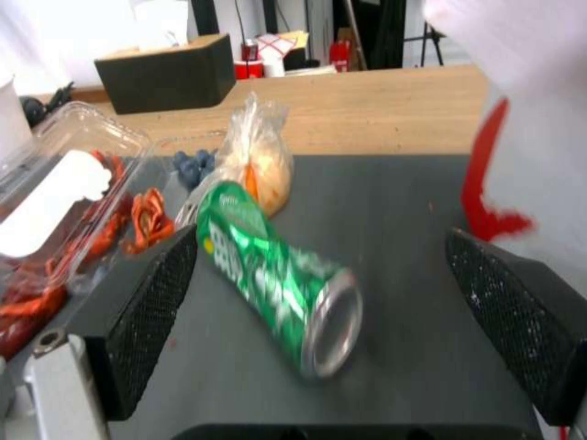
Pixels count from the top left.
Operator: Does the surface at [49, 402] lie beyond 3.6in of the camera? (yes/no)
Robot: No
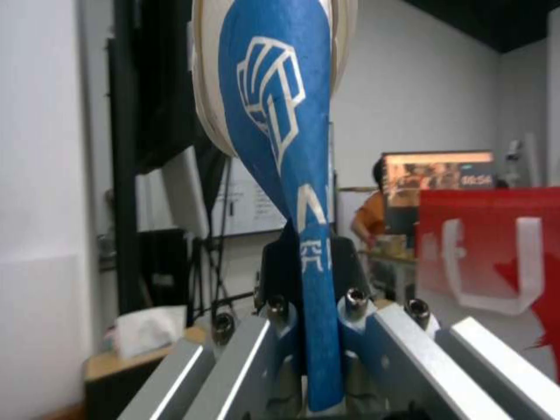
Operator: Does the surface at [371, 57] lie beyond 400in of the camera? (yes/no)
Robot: No
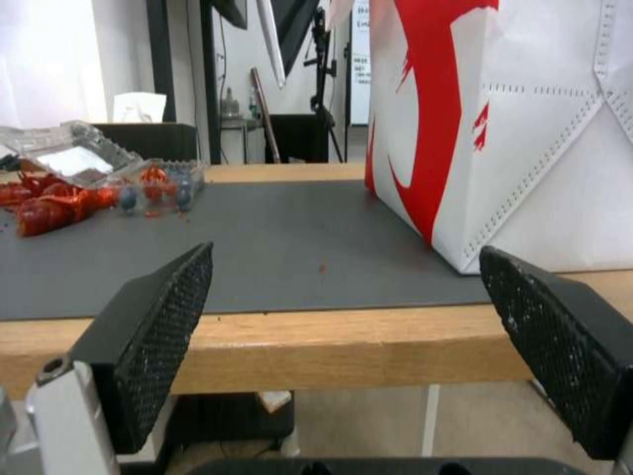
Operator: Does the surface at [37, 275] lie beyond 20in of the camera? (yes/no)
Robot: No
